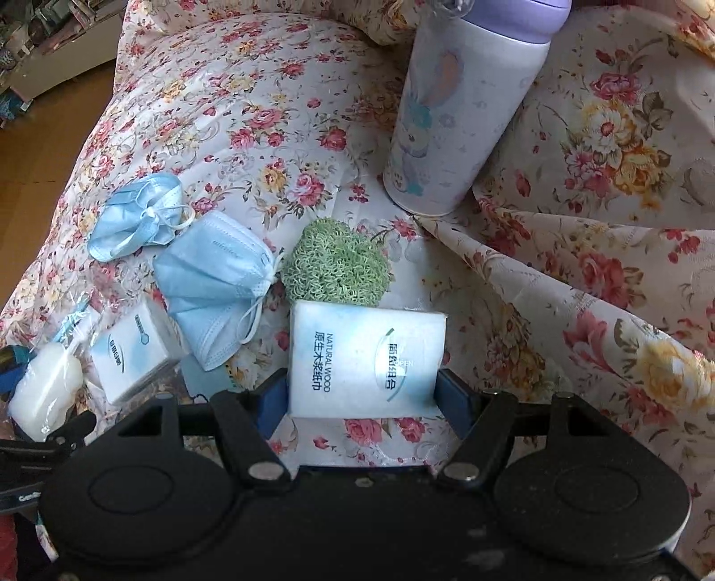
1. How wide is the white tissue pack from the gripper's point of view (mm)? Just the number.
61
2. Compute the depth of the green woolly ball in camera coordinates. Answer in mm. Just the number.
176
3. Could you work out the distance between the lilac-capped bottle at (464, 107) and the green woolly ball at (335, 264) (mm)? Just the number.
105
